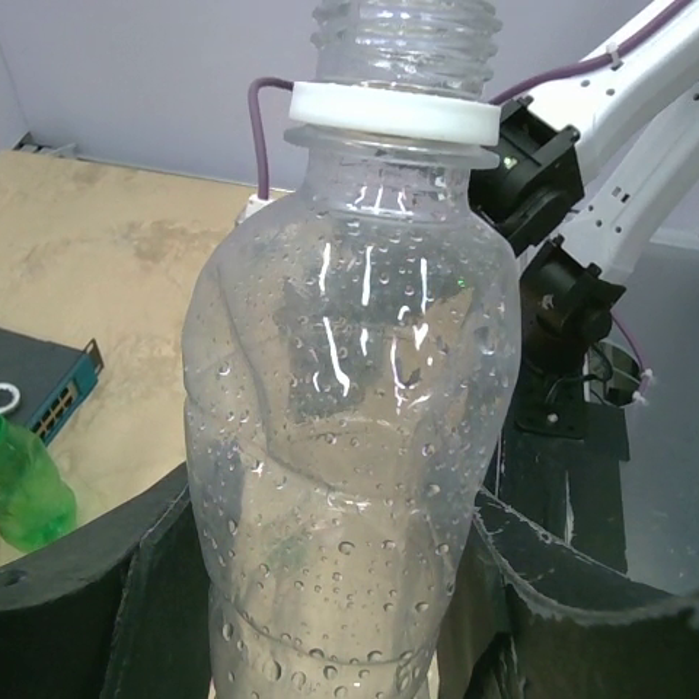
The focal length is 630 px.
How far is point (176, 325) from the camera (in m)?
0.69
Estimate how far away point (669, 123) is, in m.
0.50
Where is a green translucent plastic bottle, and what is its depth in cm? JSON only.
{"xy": [16, 491], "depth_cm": 45.0}
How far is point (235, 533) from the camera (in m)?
0.09
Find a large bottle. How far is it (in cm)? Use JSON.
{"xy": [351, 334], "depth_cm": 8.2}
